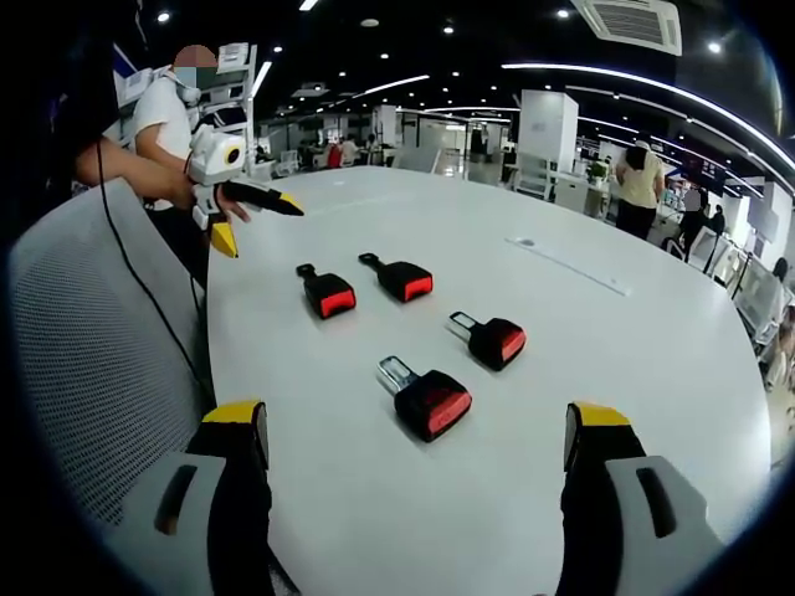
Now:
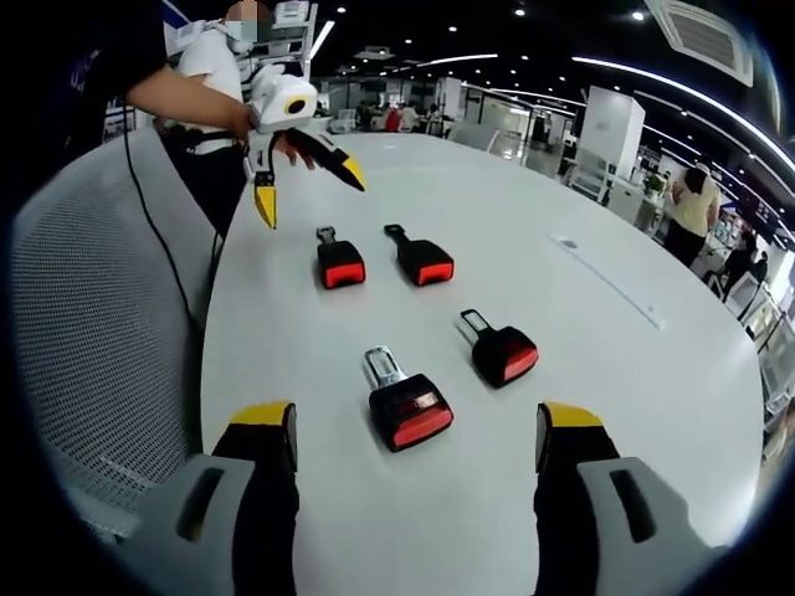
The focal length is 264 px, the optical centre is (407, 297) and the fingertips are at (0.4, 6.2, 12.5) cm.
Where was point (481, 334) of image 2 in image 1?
[472, 330]
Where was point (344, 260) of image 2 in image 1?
[334, 289]
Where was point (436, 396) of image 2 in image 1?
[454, 384]
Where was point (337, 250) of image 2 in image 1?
[324, 282]
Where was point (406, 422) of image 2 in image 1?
[434, 410]
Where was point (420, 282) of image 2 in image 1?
[406, 298]
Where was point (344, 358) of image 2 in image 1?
[355, 372]
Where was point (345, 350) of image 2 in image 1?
[355, 366]
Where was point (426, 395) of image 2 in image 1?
[445, 385]
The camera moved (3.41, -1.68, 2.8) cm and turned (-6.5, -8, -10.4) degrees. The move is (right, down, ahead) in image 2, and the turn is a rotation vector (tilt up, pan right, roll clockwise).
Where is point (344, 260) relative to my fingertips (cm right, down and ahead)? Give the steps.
Match in image 1: (334, 289)
Lens distortion: small
Without the rotation = (334, 289) rotated by (6.5, 8, 10.4) degrees = (377, 250)
Shift in x = 377 - 344 = 33 px
Pixels from centre = 377 - 407 = -30 px
Depth = (focal length * move right - pixels from centre * move ahead) / shift = (264 * 3.41 - (-30) * 2.8) / 33 = (900.24 - (-84)) / 33 = 984.24 / 33 = 29.8 cm
Right of the camera ~ -7.3 cm
Down from the camera ~ -4.3 cm
Offset = (right, down, depth) - fingertips = (-7.3, -4.3, 29.8) - (0.4, 6.2, 12.5) = (-7.7, -10.5, 17.3) cm
Between the fingers? no
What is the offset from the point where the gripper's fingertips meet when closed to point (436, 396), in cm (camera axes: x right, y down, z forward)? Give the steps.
Match in image 1: (454, 384)
Lens distortion: small
Without the rotation = (454, 384) rotated by (6.5, 8, 10.4) degrees = (477, 364)
Shift in x = 477 - 436 = 41 px
Pixels from centre = 477 - 407 = 70 px
Depth = (focal length * move right - pixels from centre * move ahead) / shift = (264 * 3.41 - 70 * 2.8) / 41 = (900.24 - 196) / 41 = 704.24 / 41 = 17.2 cm
Right of the camera ~ 2.0 cm
Down from the camera ~ 6.9 cm
Offset = (right, down, depth) - fingertips = (2.0, 6.9, 17.2) - (0.4, 6.2, 12.5) = (1.6, 0.7, 4.7) cm
Between the fingers? no
